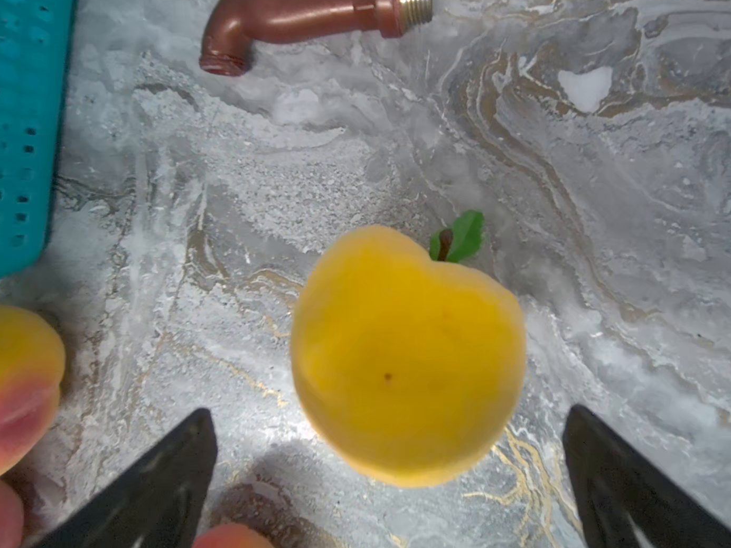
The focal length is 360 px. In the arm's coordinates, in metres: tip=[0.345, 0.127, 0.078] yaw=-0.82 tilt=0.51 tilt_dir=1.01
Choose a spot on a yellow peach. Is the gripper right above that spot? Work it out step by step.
Yellow peach: pixel (407, 355)
Spot straight below the gripper: (395, 429)
Gap right in the picture ≈ 0.004 m
Gap up in the picture ≈ 0.019 m
Picture right, in the arm's axes = (cos(yaw), sin(yaw)) = (cos(-0.82), sin(-0.82)) = (0.682, -0.731)
Picture up, in the arm's axes = (-sin(yaw), cos(yaw)) = (0.731, 0.682)
Move = gap right · picture right + gap up · picture up = 0.004 · (0.682, -0.731) + 0.019 · (0.731, 0.682) = (0.017, 0.010) m
Goal = tip + move = (0.345, 0.127) + (0.017, 0.010) = (0.362, 0.137) m
Distance to move = √(0.017² + 0.010²) = 0.01972 m
Lined up (within 0.02 m)? 0.01972 < 0.02, so yes
